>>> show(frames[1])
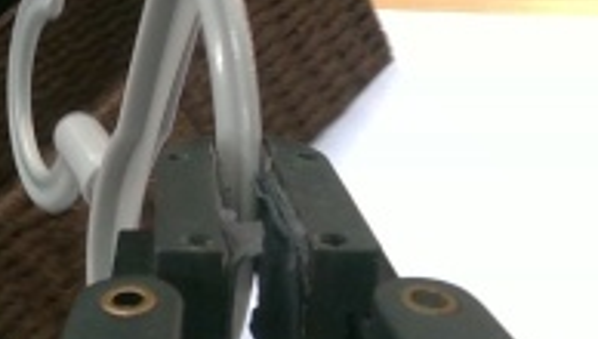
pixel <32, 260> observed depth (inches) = 12.5
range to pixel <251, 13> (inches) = 14.5
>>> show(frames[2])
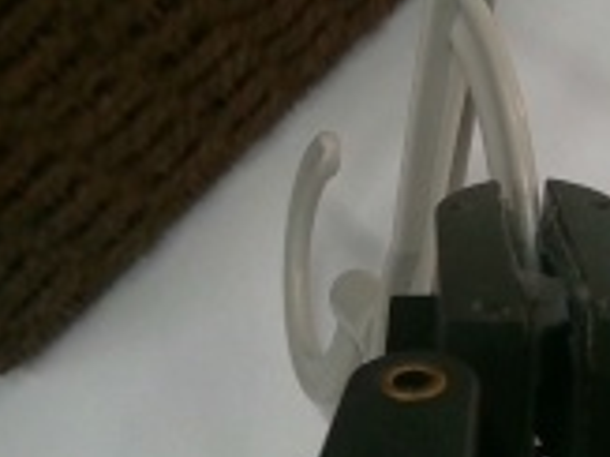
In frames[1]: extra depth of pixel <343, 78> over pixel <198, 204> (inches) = 13.4
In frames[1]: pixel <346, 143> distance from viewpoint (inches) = 16.5
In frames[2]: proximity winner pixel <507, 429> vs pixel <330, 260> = pixel <507, 429>
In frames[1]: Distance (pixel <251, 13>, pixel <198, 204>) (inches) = 11.6
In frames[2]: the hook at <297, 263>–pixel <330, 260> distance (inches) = 0.4
